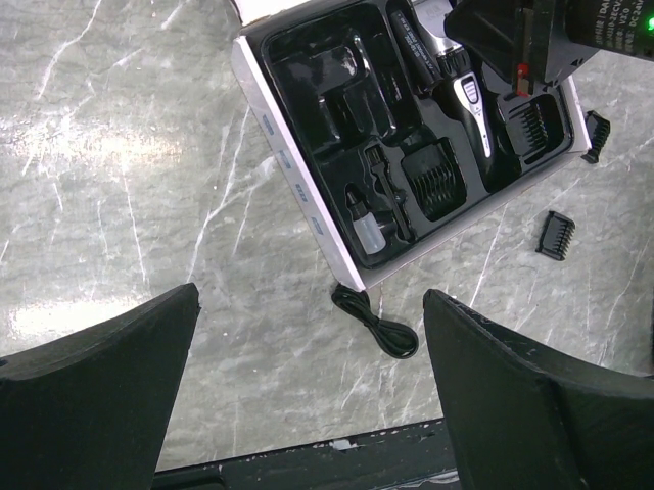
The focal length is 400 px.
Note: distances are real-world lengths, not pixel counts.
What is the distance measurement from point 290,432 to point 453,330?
31.3 centimetres

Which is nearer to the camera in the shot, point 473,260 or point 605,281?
point 473,260

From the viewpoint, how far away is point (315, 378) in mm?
381

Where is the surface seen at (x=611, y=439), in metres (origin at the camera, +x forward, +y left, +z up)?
(0.055, -0.039, -0.026)

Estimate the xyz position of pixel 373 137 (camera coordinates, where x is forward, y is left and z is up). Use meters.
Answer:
(0.322, -0.039, 0.089)

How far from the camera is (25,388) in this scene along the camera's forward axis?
0.210ft

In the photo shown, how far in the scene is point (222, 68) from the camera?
323 millimetres

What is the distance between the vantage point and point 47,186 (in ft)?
0.96

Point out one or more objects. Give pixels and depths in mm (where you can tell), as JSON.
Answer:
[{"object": "comb attachment", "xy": [557, 234], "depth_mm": 450}, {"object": "grey marble-patterned table", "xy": [123, 153], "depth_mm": 306}, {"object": "black tray", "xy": [307, 112], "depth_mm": 334}, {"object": "coiled black cable", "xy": [378, 325]}]

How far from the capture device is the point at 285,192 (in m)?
0.35

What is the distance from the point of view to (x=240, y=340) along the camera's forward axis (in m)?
0.35

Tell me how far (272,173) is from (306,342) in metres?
0.16

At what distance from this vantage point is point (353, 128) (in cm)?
34.3

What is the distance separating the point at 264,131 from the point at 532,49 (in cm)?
20.7

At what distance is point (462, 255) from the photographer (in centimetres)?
42.0

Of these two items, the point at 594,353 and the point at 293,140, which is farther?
the point at 594,353

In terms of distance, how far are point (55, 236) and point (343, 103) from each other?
0.25m

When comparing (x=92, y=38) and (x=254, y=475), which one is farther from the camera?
(x=254, y=475)
